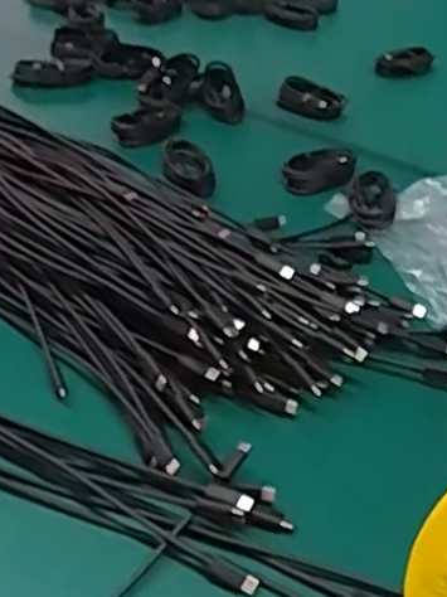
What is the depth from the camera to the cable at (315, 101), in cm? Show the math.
Opposite edges: (279, 87), (341, 114)
Actual span across the line of sight ≈ 7.1 cm
Span in the image = √((341 - 279)² + (114 - 87)²) = 68 px
Focal length ≈ 890 px
Distance from the camera = focal length × actual span / span in the image = 890 × 7.1 / 68 = 92.9 cm
